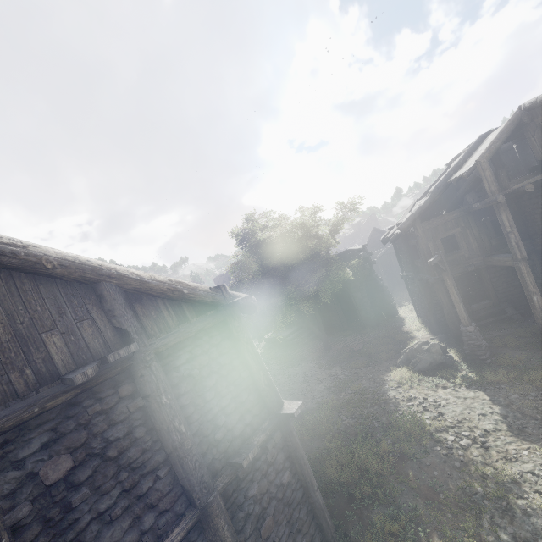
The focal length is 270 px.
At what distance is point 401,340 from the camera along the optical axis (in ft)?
56.2

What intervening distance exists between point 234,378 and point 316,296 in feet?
47.5

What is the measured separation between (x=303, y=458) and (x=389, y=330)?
47.9 feet

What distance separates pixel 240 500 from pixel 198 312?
12.5 ft

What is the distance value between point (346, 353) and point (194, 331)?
14.0 m

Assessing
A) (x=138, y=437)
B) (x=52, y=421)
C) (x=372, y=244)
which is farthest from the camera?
(x=372, y=244)

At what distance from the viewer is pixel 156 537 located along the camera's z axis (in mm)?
4191

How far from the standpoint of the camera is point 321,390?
13.9m

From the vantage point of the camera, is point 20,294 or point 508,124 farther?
point 508,124

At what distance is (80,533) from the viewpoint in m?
3.65

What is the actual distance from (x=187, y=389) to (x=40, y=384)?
2336mm

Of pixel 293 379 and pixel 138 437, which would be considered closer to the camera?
pixel 138 437

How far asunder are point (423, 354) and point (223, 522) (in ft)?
37.3

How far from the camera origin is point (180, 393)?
5242mm

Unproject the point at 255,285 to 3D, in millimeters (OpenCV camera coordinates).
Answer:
(-1135, 1074, 19641)

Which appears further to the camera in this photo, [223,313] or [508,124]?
[508,124]

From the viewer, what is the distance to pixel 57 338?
4184mm

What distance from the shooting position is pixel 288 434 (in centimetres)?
664

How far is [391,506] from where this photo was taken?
22.8 feet

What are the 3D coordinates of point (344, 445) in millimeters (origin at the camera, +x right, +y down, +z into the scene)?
(2572, 6141, 9516)

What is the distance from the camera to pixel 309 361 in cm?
1881

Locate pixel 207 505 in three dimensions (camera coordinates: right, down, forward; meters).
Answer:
(-1.11, 4.08, 4.72)

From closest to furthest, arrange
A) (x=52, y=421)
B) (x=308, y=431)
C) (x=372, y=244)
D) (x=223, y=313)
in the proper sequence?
(x=52, y=421) → (x=223, y=313) → (x=308, y=431) → (x=372, y=244)
